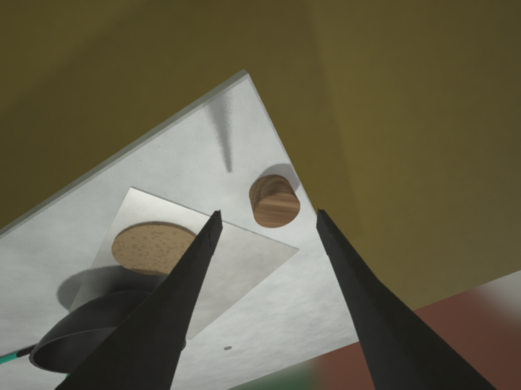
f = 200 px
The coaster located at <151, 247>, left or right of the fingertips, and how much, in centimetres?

left: 12 centimetres

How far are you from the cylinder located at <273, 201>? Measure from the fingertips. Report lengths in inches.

1 inch

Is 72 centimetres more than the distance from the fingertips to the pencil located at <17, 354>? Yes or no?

yes

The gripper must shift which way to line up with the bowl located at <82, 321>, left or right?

left

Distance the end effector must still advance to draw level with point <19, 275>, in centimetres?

2 centimetres

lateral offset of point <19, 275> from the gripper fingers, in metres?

left: 0.25 metres

